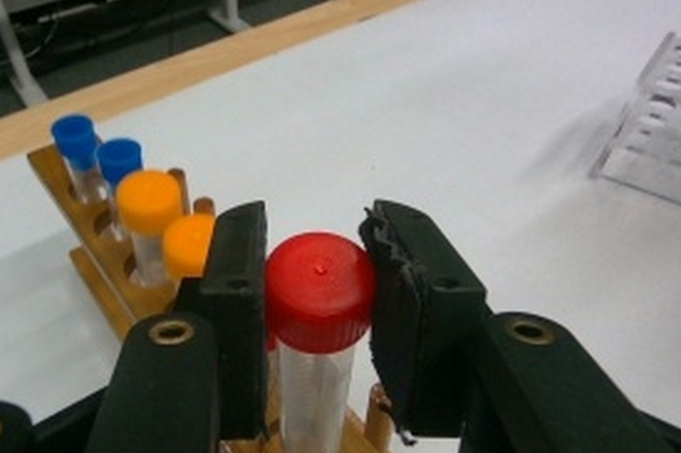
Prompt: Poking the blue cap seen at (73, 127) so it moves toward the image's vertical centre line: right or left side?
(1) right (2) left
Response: (2)

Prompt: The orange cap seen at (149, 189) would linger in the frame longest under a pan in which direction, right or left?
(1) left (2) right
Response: (1)

